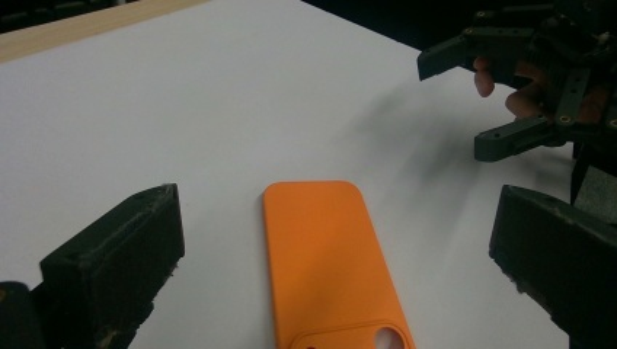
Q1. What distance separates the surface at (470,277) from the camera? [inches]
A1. 8.8 in.

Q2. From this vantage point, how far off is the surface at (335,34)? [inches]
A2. 17.4 in.

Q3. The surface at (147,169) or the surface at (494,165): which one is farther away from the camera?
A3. The surface at (494,165).

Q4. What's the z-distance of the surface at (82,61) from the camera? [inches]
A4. 12.3 in.

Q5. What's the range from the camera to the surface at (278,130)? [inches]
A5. 11.5 in.

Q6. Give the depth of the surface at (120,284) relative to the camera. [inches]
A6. 2.4 in.

